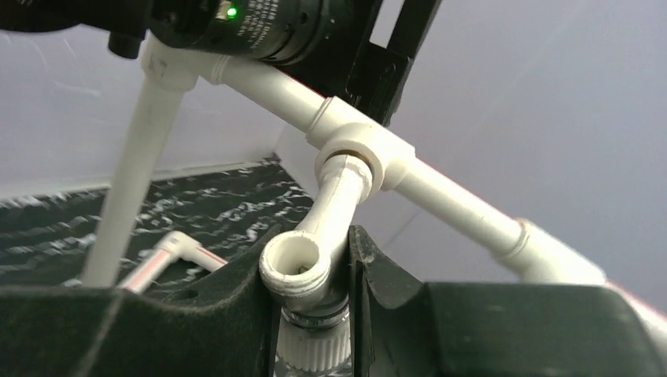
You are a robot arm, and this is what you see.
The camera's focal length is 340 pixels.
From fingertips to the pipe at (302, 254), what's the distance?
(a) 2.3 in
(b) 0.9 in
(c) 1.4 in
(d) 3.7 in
c
